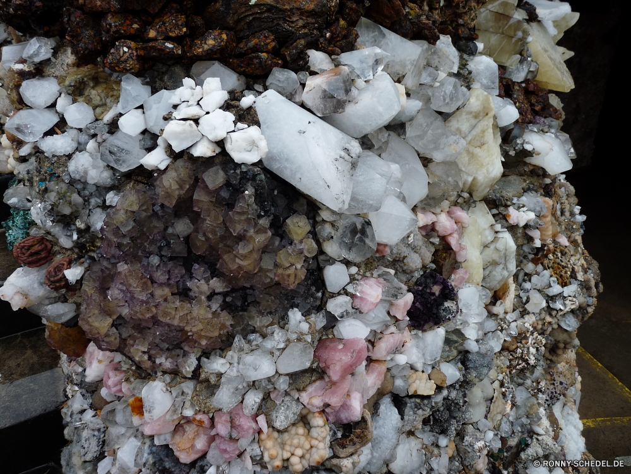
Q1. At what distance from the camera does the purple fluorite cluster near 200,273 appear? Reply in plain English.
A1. The purple fluorite cluster near 200,273 sits 75 centimetres from the camera.

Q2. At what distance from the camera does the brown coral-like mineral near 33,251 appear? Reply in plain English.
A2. The brown coral-like mineral near 33,251 sits 80 centimetres from the camera.

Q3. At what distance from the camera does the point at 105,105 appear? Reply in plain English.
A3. The point at 105,105 sits 75 centimetres from the camera.

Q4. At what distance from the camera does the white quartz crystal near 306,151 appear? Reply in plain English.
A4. The white quartz crystal near 306,151 sits 71 centimetres from the camera.

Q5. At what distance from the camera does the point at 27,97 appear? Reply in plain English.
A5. The point at 27,97 sits 74 centimetres from the camera.

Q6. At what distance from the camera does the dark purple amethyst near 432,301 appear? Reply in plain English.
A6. The dark purple amethyst near 432,301 sits 89 centimetres from the camera.

